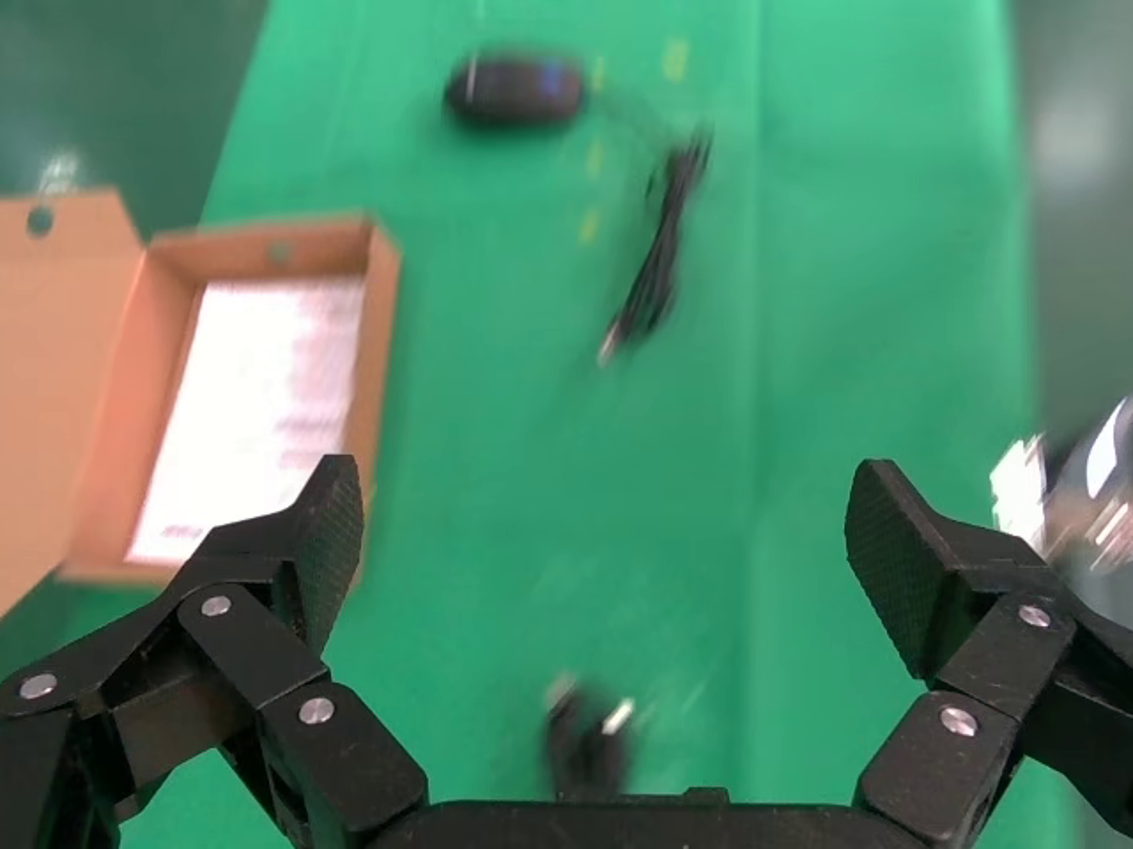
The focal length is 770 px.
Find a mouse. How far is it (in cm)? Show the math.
Pixel: (512, 89)
Edge pixels: (447, 90), (583, 90)
Span in the image = 583 - 447 = 136 px
Real span: about 9.8 cm
Distance = focal length * real span / span in the image = 770 * 9.8 / 136 = 55.5 cm
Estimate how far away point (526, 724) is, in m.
0.42
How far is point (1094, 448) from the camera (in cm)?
40.8
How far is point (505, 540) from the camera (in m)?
0.46
